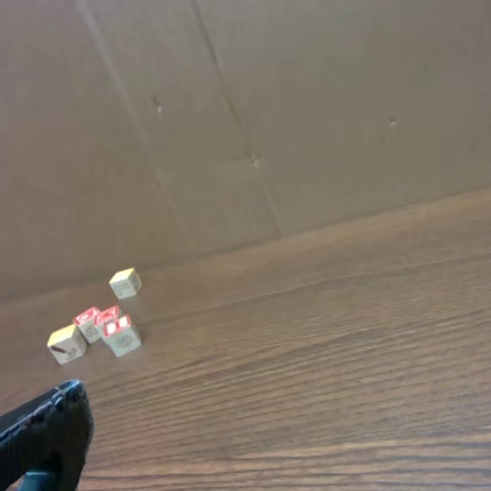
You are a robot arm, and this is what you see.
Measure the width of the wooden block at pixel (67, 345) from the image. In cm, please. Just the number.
3.8

